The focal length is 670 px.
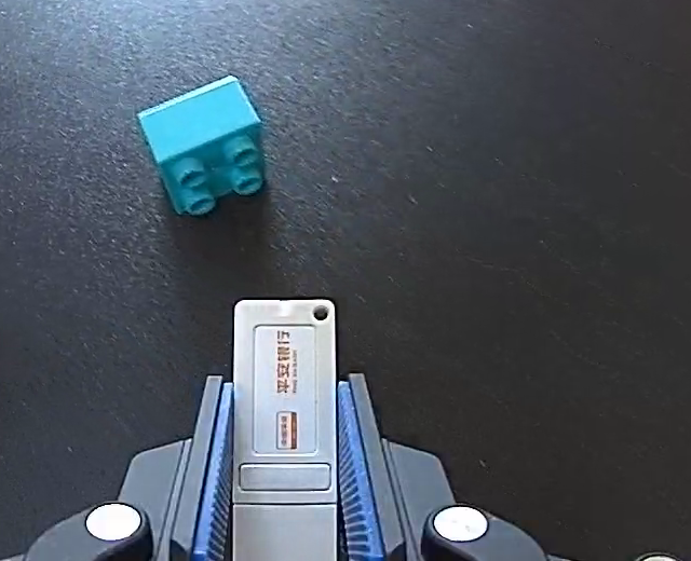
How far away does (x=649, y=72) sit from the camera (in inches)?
9.13

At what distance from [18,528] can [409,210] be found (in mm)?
151

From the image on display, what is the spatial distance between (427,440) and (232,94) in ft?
0.366

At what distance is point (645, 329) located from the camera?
0.631 ft

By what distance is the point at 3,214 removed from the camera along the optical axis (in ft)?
0.661

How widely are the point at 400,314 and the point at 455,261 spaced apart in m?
0.024

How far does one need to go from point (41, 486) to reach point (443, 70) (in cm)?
19.0

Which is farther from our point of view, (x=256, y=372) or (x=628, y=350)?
(x=628, y=350)

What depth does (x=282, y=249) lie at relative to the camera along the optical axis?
19.9 centimetres

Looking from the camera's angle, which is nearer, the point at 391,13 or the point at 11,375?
the point at 11,375

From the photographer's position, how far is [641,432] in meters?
0.180

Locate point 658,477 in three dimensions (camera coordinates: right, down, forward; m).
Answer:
(0.093, 0.059, 0.175)

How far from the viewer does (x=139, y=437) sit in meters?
0.176

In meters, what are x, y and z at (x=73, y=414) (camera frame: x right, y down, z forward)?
(-0.077, 0.040, 0.178)

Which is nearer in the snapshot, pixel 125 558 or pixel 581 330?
pixel 125 558

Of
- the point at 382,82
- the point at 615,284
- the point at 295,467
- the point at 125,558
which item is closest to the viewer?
the point at 125,558

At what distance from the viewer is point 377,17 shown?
23.7 cm

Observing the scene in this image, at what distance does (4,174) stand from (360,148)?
0.405 ft

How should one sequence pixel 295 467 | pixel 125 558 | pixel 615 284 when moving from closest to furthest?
pixel 125 558
pixel 295 467
pixel 615 284

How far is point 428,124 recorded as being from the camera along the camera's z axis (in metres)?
0.219

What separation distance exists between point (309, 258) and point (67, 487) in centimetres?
9.8

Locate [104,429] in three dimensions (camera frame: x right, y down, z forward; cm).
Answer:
(-6.7, 4.3, 17.7)

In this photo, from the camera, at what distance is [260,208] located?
8.06 inches
